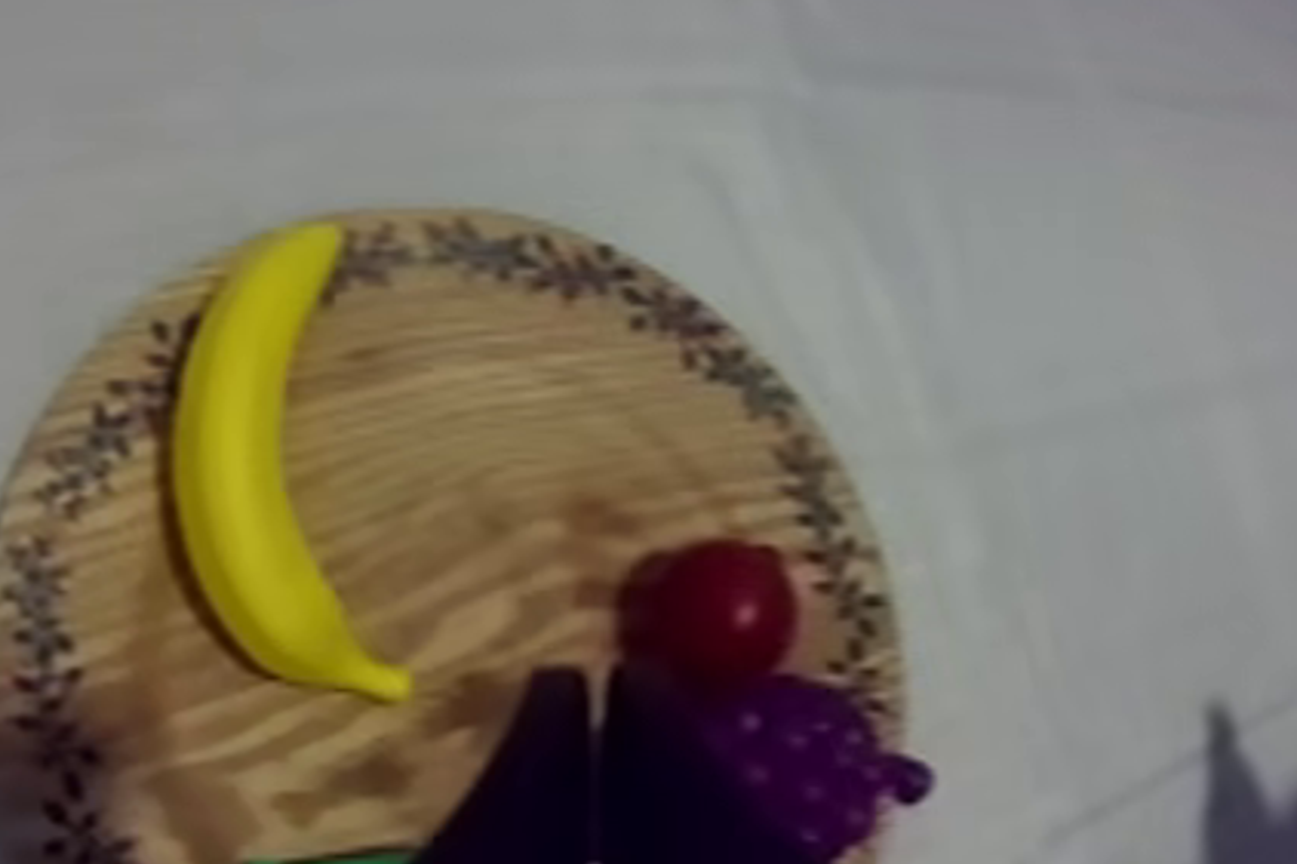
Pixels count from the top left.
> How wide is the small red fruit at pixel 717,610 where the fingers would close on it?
4.6 cm
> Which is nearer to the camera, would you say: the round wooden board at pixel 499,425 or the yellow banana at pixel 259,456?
The yellow banana
